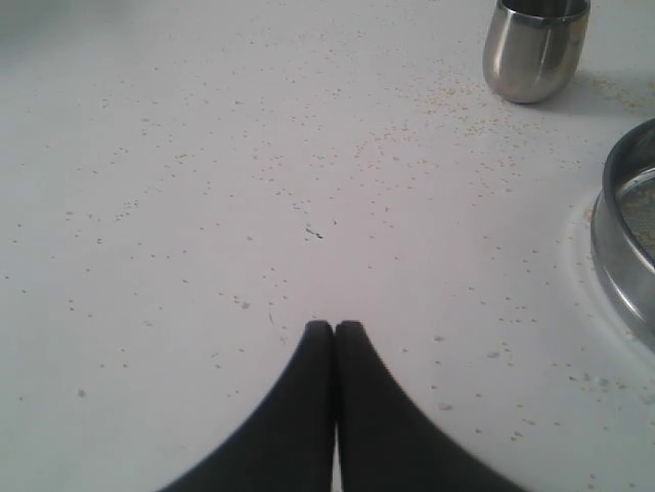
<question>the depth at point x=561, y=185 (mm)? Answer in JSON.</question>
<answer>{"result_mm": 356}</answer>
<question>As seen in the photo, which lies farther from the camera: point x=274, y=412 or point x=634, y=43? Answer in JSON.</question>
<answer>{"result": "point x=634, y=43"}</answer>
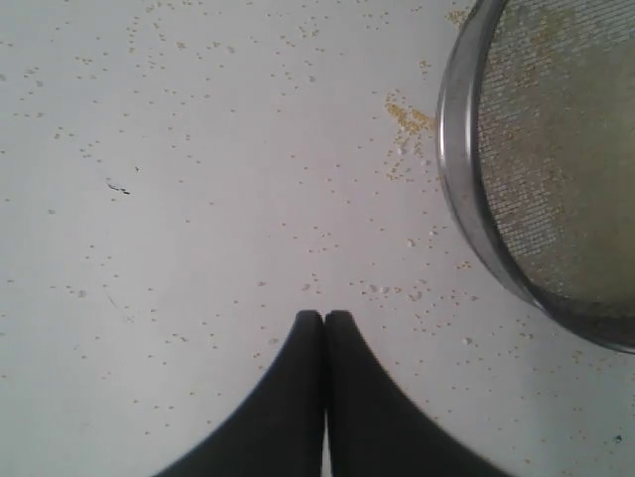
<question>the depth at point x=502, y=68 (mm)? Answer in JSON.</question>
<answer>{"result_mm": 322}</answer>
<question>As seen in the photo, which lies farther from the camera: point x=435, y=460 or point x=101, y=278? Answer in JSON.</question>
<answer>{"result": "point x=101, y=278"}</answer>
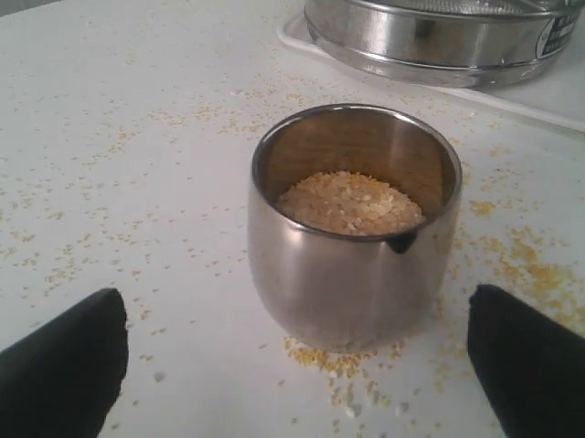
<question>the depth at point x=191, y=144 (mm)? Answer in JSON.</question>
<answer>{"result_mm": 276}</answer>
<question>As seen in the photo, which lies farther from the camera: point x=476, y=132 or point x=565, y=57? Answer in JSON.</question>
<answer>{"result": "point x=565, y=57"}</answer>
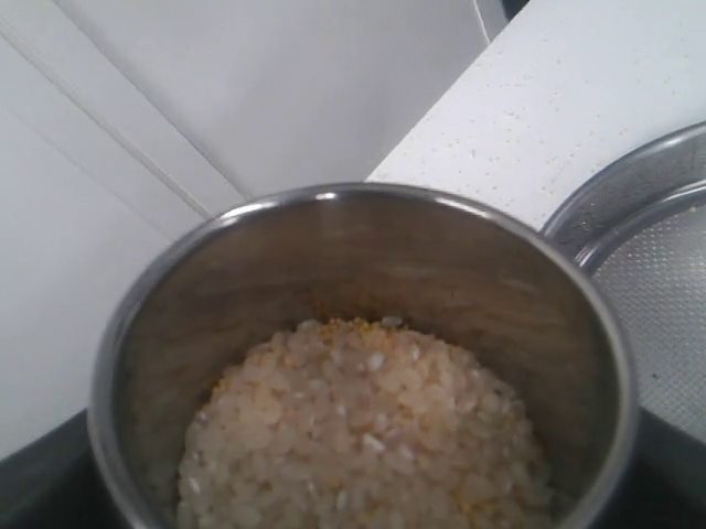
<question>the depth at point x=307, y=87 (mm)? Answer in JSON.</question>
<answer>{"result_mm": 832}</answer>
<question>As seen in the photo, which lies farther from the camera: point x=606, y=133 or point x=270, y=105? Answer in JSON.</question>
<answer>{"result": "point x=270, y=105"}</answer>
